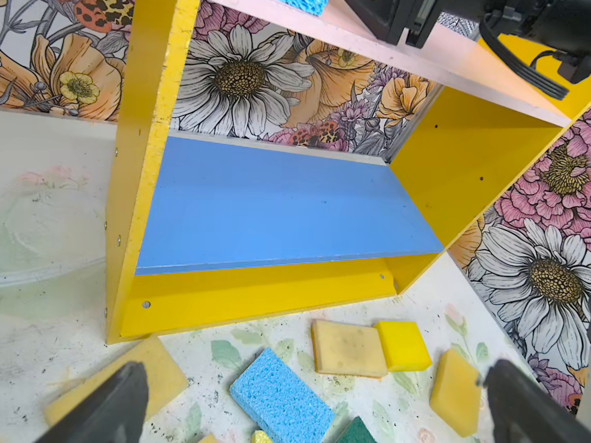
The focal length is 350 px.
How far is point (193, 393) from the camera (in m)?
0.419
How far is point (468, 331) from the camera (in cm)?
72.0
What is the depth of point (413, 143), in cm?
68.3
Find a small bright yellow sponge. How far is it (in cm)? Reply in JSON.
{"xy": [453, 401], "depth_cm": 55.7}
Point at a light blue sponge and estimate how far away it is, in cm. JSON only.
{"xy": [270, 393], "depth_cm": 43.9}
